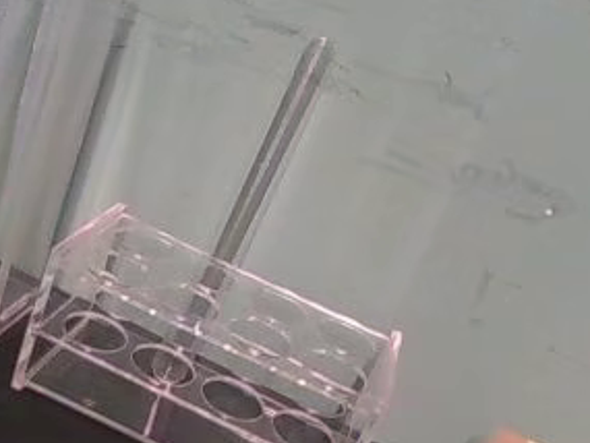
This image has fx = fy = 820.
> Guess how far the spot at (x=23, y=96) is from the lens. Report lengths in cm.
Roughly 42.0 cm.
> Give me the direct distance from the spot at (x=528, y=239) to the spot at (x=23, y=96). Report lengths in cm.
Roughly 26.2 cm.
> Depth comparison between the spot at (x=38, y=253) and the spot at (x=119, y=412): which is farther?
The spot at (x=38, y=253).
> What's the camera depth reading for the spot at (x=94, y=170) (cm)?
Roughly 42.7 cm.
